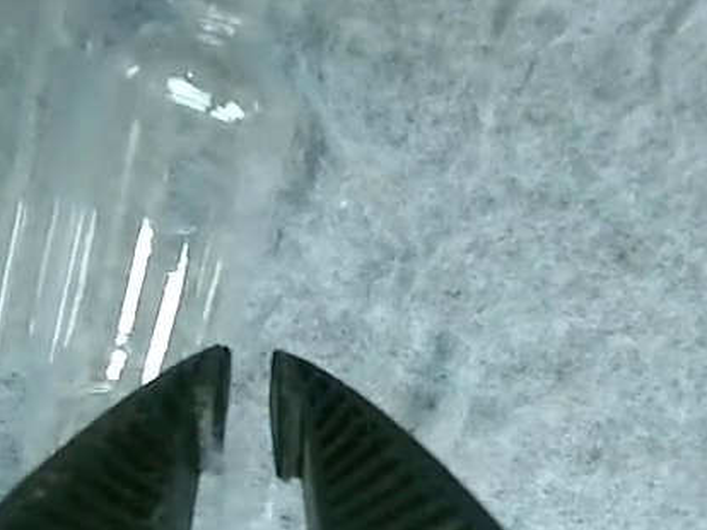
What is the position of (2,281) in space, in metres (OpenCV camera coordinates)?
(-0.083, 0.004, 0.179)

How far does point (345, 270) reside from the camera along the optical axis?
184 mm

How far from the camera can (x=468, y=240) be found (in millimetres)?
183

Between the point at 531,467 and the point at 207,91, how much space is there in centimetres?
12.6

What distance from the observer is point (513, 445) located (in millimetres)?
203

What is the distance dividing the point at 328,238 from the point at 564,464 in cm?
8.7

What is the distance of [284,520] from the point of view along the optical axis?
0.21 meters

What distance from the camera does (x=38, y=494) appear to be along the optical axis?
0.09 meters

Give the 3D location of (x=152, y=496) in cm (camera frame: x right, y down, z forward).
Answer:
(-2.5, 2.8, 9.5)

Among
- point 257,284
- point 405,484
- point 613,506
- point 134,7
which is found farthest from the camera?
point 613,506

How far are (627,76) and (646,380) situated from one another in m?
0.08

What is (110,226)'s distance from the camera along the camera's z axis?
0.18 metres

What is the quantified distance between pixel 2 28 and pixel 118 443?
4.08 inches

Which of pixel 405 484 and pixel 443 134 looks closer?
pixel 405 484

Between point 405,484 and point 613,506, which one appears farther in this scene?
point 613,506

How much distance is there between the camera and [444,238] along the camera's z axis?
0.598 ft

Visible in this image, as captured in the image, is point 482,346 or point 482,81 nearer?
point 482,81

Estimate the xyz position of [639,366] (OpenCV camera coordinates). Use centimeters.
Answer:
(7.0, 2.5, 19.7)

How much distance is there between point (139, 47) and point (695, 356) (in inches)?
5.96

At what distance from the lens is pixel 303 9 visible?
16.2 centimetres

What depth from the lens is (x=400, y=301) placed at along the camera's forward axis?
0.615 feet

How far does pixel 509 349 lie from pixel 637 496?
0.183ft

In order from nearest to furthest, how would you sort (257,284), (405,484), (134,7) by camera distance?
(405,484) → (134,7) → (257,284)
